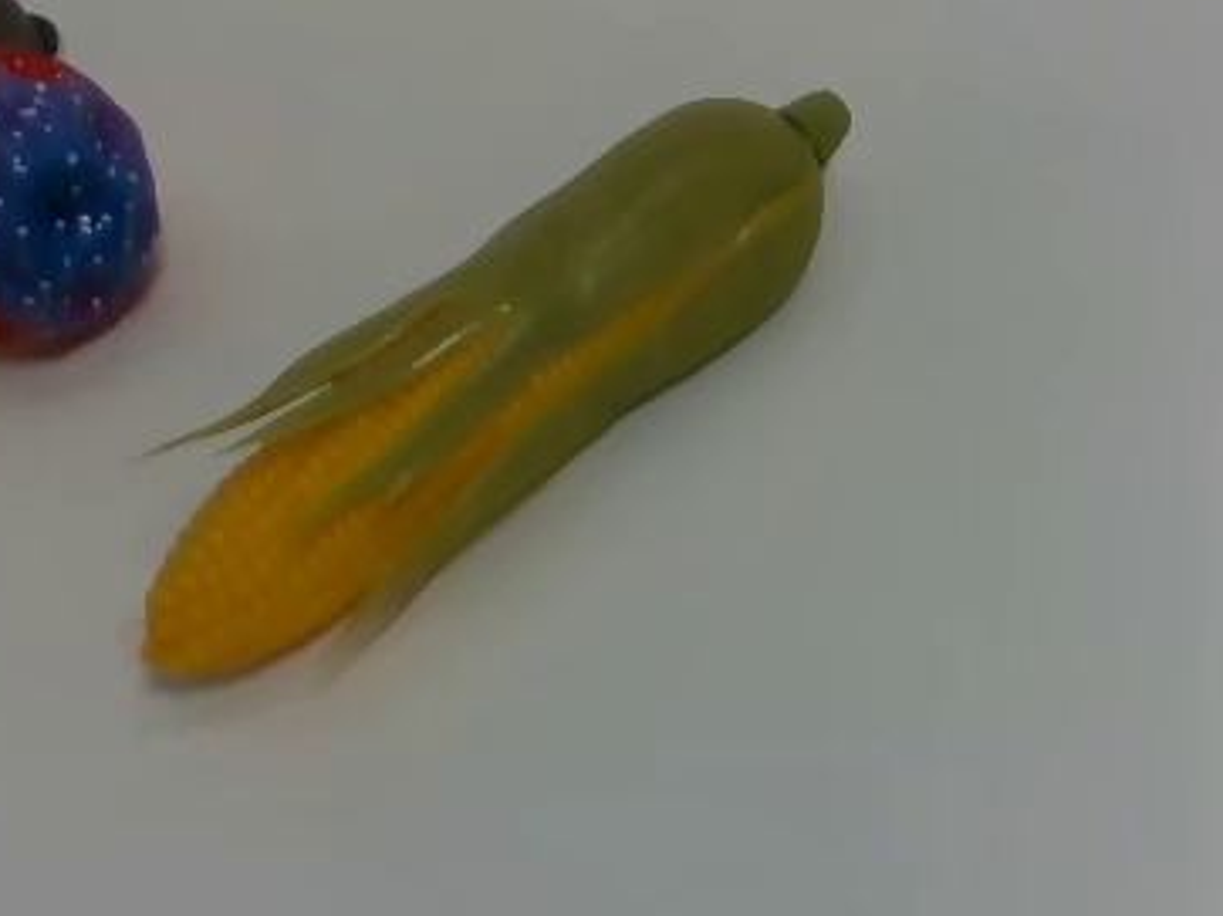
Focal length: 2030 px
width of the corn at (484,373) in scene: 4.8 centimetres
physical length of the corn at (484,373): 17.7 centimetres
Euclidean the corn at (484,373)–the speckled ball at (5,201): 11.7 centimetres
